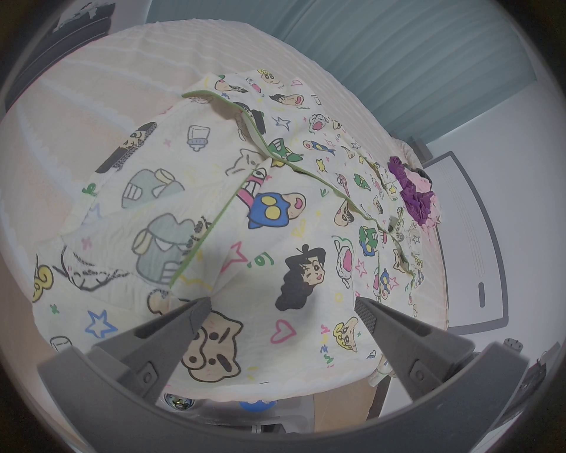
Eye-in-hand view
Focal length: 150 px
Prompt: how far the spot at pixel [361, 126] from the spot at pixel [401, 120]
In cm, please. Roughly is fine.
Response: 129

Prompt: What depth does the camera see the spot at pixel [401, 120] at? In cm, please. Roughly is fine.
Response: 110

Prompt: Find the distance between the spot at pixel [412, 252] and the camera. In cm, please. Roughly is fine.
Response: 34

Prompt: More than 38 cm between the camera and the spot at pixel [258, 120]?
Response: no

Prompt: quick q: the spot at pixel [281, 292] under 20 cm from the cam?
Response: yes

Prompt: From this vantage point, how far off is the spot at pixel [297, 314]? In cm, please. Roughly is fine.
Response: 12

